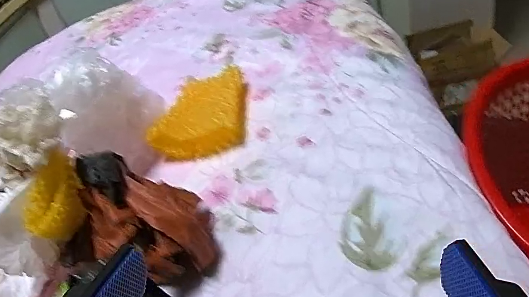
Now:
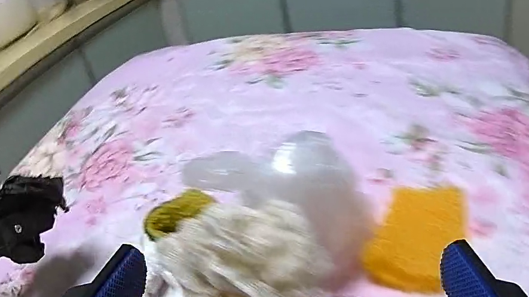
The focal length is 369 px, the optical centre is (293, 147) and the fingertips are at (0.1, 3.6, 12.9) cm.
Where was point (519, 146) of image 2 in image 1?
[312, 23]
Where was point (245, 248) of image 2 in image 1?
[7, 119]
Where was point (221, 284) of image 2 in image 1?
[10, 159]
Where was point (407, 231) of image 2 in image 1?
[186, 111]
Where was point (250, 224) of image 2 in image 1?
[9, 103]
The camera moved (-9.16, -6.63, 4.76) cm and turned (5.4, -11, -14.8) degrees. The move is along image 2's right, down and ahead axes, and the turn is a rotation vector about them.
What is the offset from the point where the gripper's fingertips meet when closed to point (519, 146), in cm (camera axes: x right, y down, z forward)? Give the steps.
In image 1: (312, 23)
Lens distortion: too large to triangulate
Depth by eye ≈ 27.6 cm
Right of the camera ≈ 19.6 cm
Down from the camera ≈ -0.1 cm
Offset = (right, down, depth) − fingertips = (19.6, -0.1, 27.6) − (0.1, 3.6, 12.9) = (19.5, -3.7, 14.7) cm
Between the fingers? no
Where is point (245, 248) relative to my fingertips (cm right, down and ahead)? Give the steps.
In image 1: (7, 119)
Lens distortion: too large to triangulate
Depth by eye ≈ 12.8 cm
Right of the camera = (x − centre x) × depth ÷ focal length = (245 − 293) × 12.8 ÷ 369 = -1.7 cm
Down from the camera = (y − centre y) × depth ÷ focal length = (248 − 147) × 12.8 ÷ 369 = 3.5 cm
Offset = (right, down, depth) − fingertips = (-1.7, 3.5, 12.8) − (0.1, 3.6, 12.9) = (-1.8, -0.1, -0.1) cm
Between the fingers? yes
